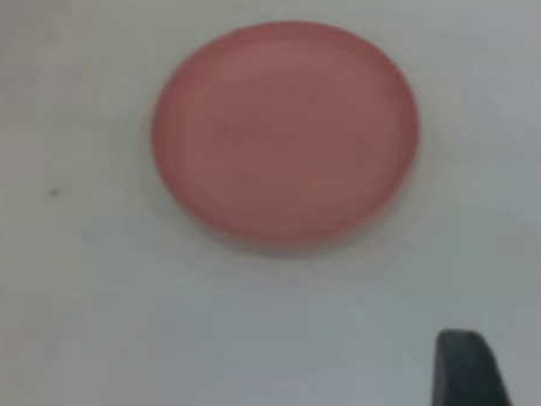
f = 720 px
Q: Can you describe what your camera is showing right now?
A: A round, reddish-pink plate sits on a pale surface, with a dark gripper tip poking in at the bottom right corner.
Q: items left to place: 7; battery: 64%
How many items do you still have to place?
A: I still have 7 items to place.
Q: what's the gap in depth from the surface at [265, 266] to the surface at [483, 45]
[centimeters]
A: Just about 8.4 cm.
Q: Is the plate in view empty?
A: Yes, there is nothing on the plate.
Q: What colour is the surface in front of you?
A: Pale grey or off-white.
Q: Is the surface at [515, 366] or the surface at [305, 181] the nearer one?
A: The surface at [515, 366] is the nearer one.
